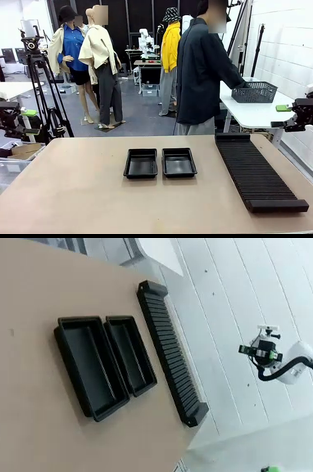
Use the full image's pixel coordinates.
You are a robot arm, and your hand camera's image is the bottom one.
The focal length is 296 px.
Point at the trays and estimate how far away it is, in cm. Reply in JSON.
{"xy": [91, 367], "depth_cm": 54.6}
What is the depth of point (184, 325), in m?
2.091
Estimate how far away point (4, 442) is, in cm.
32.1
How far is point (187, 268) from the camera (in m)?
2.004
